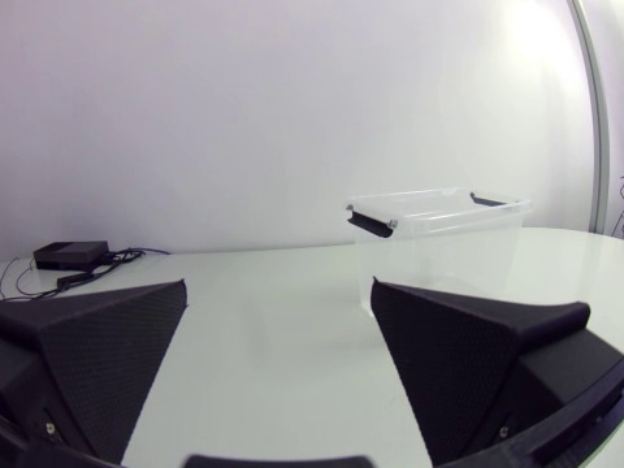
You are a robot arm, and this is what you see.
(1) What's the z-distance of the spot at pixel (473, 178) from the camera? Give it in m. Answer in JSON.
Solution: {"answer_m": 0.828}
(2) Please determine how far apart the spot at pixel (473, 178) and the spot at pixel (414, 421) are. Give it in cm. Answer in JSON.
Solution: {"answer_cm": 79.9}
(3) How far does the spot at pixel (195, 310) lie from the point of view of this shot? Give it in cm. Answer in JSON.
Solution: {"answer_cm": 47.9}
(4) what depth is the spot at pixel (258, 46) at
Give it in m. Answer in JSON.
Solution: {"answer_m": 0.648}
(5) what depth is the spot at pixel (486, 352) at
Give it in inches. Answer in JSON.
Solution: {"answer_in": 2.0}
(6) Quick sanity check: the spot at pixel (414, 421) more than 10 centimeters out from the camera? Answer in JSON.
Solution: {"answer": true}
